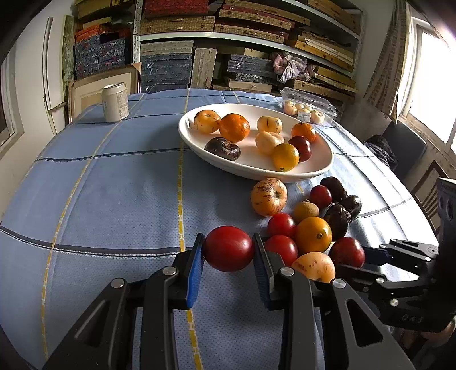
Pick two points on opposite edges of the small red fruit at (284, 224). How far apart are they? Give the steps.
Actual size ≈ 2.7 cm
Edges: (267, 223), (296, 225)
Size in pixels = √((296 − 267)² + (225 − 223)²) = 29 px
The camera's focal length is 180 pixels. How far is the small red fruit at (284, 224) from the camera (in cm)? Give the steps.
Distance = focal length × actual size / size in pixels = 180 × 2.7 / 29 = 16.8 cm
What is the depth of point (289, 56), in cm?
102.5
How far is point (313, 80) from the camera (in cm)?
108.6
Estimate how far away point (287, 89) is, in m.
0.457
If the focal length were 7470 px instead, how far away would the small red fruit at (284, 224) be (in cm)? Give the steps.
Distance = focal length × actual size / size in pixels = 7470 × 2.7 / 29 = 695.5 cm
